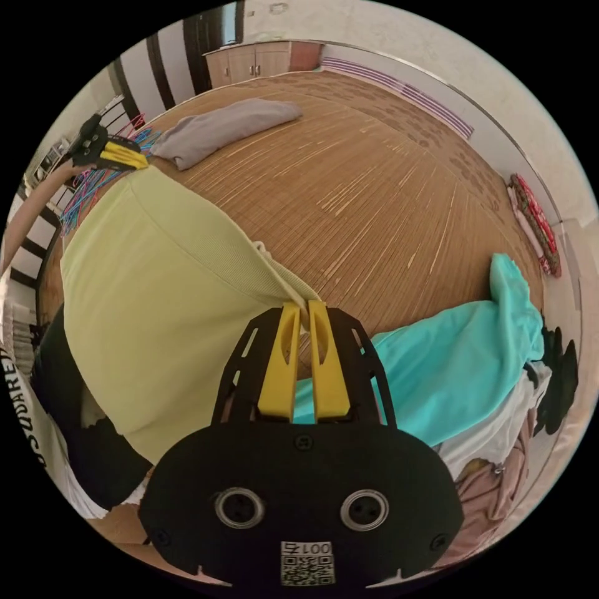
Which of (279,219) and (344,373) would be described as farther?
(279,219)

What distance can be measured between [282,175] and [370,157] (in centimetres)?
24.7

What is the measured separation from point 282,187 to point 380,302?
263mm

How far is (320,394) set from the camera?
2.55 inches

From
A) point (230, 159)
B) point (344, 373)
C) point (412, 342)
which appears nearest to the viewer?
point (344, 373)

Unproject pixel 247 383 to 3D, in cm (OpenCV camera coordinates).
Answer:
(-2.2, 3.2, 6.7)

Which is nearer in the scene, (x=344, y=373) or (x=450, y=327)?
(x=344, y=373)

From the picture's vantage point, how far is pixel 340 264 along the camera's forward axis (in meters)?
0.26

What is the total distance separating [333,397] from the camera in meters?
0.06

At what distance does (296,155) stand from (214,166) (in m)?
0.18

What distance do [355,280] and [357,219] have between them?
0.12 metres

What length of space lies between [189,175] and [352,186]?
344 mm

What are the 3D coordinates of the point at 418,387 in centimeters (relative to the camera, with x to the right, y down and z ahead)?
(15.0, 10.3, 18.0)

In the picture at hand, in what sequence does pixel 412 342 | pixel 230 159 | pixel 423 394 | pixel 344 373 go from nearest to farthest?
pixel 344 373 < pixel 423 394 < pixel 412 342 < pixel 230 159

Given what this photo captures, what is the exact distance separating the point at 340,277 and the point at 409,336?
5.15 inches

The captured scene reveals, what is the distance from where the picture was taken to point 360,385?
2.62 inches

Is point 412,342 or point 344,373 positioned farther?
point 412,342

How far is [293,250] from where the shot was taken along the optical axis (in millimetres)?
254

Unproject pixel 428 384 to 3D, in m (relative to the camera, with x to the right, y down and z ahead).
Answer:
(0.155, 0.095, 0.167)

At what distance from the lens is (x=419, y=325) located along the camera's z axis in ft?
0.73

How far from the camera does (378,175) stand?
31.3cm

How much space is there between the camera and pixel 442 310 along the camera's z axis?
264mm

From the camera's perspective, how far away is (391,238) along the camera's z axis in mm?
279
